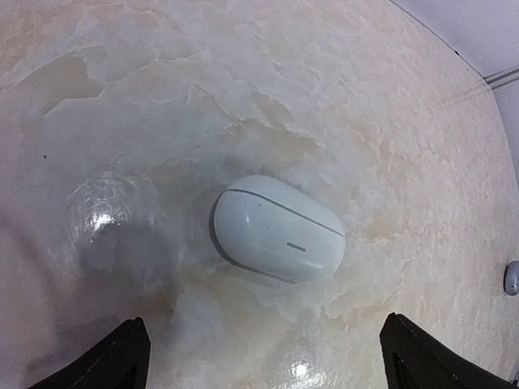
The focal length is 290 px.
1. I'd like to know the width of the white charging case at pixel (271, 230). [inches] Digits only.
1.6
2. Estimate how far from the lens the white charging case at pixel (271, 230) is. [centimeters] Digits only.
11.4
